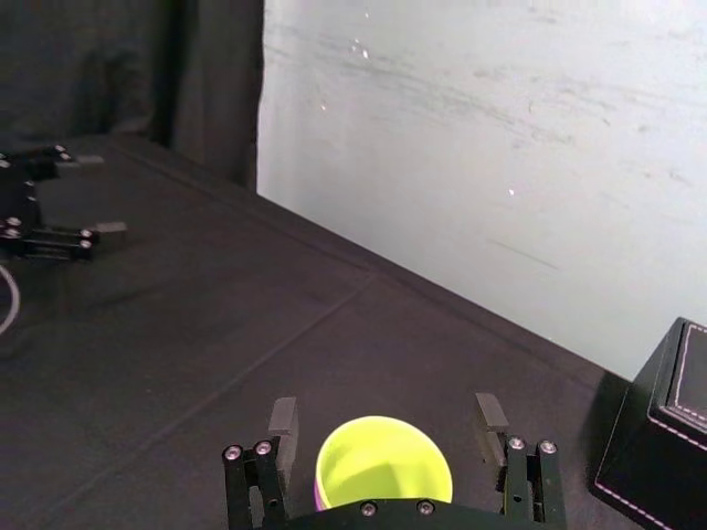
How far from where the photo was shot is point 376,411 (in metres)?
0.345

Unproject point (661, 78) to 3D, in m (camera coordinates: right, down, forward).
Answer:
(0.359, -0.229, 0.510)

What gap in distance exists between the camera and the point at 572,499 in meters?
0.304

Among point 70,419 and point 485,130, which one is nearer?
point 70,419

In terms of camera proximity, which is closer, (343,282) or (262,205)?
(343,282)

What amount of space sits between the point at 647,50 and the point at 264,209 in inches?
20.10

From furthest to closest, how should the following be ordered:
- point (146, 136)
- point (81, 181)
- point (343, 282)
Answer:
point (146, 136) → point (81, 181) → point (343, 282)

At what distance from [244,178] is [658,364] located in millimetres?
737

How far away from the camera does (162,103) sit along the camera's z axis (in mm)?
770

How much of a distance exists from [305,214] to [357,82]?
0.314 metres

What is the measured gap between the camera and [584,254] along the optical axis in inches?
24.86

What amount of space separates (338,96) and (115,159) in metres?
0.397

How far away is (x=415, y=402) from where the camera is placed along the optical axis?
358 mm

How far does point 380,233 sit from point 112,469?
64.9cm

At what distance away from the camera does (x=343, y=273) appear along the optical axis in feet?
1.637

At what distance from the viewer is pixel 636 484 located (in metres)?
0.284

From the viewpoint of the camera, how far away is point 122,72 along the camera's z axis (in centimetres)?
70.5

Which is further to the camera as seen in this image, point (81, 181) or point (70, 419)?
point (81, 181)

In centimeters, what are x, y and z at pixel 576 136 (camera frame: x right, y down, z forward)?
(29.6, -18.4, 58.6)

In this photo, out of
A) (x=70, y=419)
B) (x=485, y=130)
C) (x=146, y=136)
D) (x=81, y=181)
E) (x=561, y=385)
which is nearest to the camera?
(x=70, y=419)

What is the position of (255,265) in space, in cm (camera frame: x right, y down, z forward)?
(-11.5, -0.7, 48.9)

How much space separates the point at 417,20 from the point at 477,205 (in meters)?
0.302

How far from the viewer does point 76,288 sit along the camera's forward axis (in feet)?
1.357
